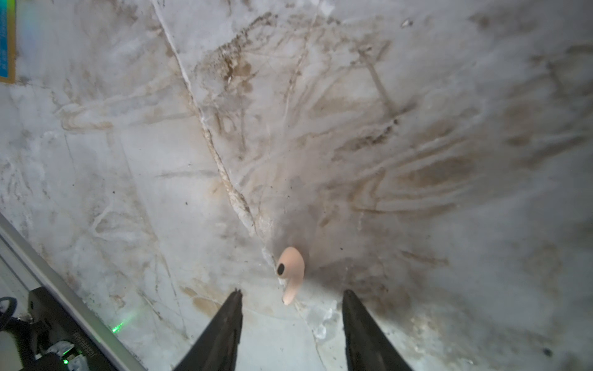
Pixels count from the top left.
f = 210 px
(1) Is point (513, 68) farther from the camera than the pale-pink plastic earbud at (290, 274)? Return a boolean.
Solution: false
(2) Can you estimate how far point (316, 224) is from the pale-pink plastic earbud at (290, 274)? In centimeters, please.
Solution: 3.0 centimeters
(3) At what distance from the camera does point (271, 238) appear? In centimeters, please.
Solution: 12.3 centimeters
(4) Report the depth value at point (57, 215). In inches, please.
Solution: 8.4 inches
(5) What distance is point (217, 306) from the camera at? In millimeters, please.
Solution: 144 millimeters
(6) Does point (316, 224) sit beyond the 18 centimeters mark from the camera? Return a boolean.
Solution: false
